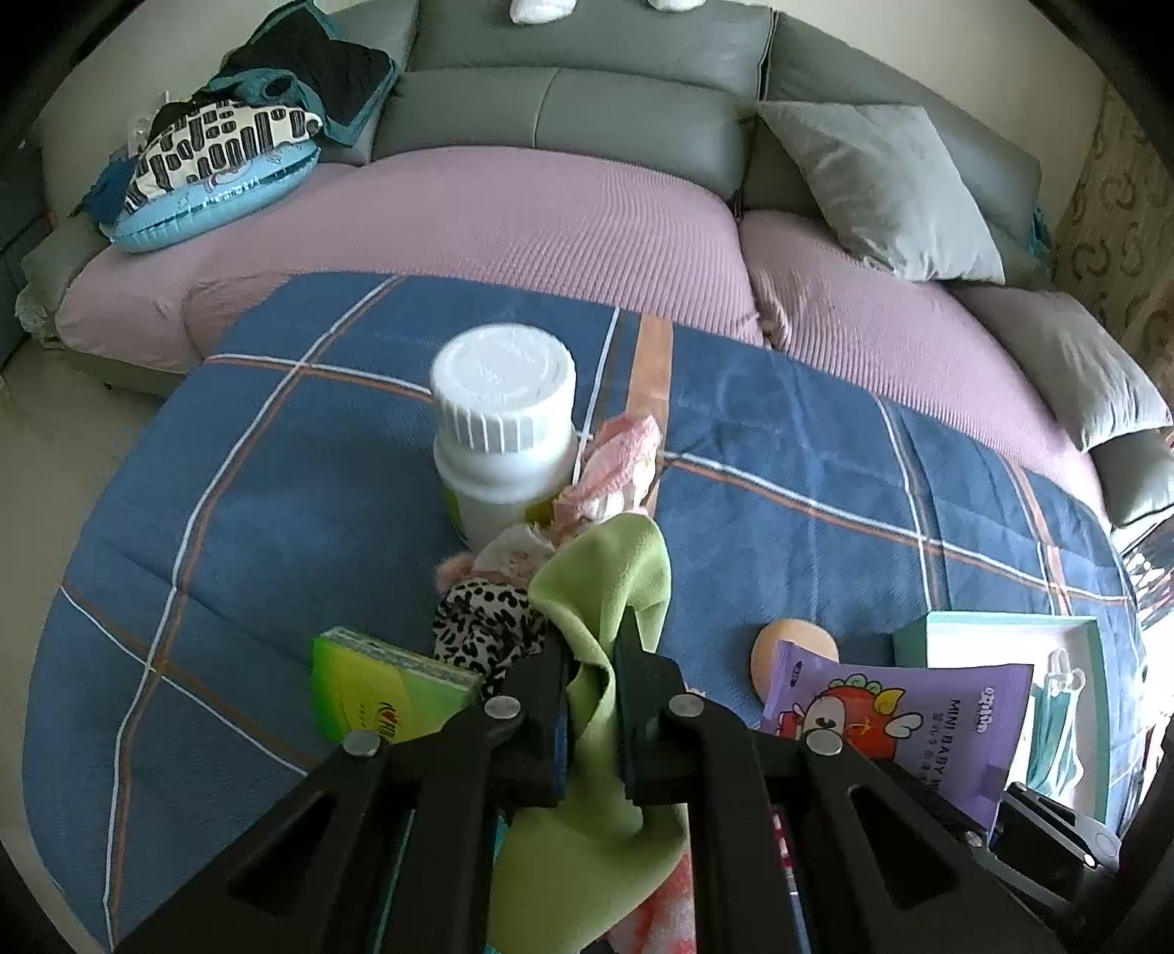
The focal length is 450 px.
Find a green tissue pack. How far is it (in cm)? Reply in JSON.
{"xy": [368, 684], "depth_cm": 13.7}
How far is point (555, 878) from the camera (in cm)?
6.7
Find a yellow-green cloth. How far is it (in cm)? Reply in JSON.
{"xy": [577, 866], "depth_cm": 7.0}
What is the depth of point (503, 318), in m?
0.310
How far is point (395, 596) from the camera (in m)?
0.190
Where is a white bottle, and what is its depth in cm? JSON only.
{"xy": [503, 382], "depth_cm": 14.3}
